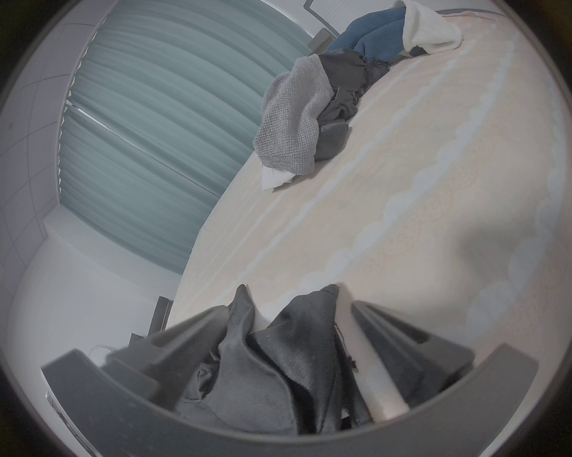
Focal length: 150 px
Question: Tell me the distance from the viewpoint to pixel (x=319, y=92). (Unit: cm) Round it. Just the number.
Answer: 17

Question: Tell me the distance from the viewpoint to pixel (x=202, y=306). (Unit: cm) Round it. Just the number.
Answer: 32

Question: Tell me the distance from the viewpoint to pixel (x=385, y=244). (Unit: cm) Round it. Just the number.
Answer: 9

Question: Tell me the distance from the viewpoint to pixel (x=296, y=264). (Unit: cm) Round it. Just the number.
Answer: 14

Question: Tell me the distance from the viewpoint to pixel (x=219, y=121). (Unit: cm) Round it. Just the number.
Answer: 104

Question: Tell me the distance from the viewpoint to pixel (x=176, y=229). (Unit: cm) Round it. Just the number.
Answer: 164

